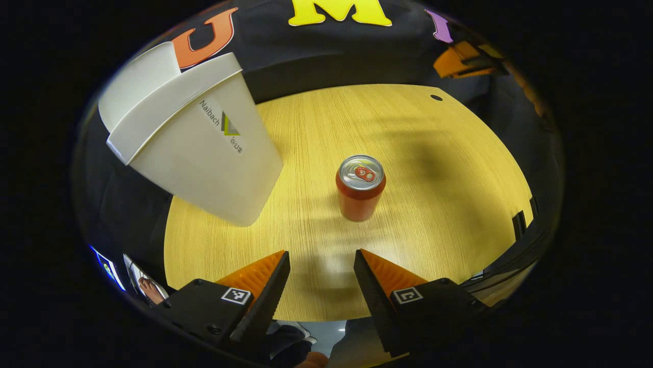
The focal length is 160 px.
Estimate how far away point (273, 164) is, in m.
0.300
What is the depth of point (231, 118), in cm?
17.0
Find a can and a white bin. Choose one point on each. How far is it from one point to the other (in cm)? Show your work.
Can: pixel (359, 175), depth: about 17.6 cm
White bin: pixel (218, 173), depth: about 17.8 cm
Offset across the image: about 17.5 cm
Depth offset = 17.8 - 17.6 = 0.2 cm
Straight-line distance = sqrt(offset across the image^2 + depth offset^2) = sqrt(17.5^2 + 0.2^2) = 17.5 cm
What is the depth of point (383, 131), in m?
0.358
